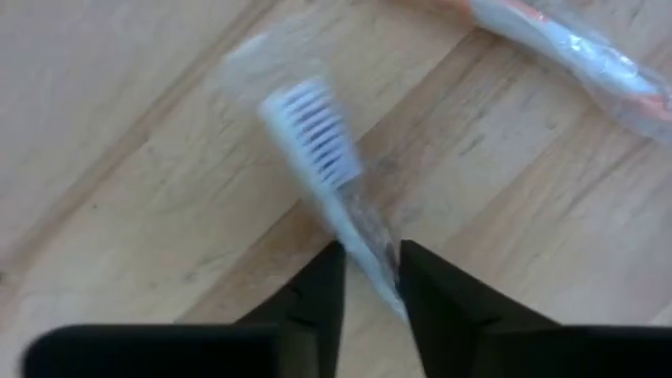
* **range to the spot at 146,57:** 0.085 m
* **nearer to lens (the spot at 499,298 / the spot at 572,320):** The spot at 499,298
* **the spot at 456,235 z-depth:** 0.112 m
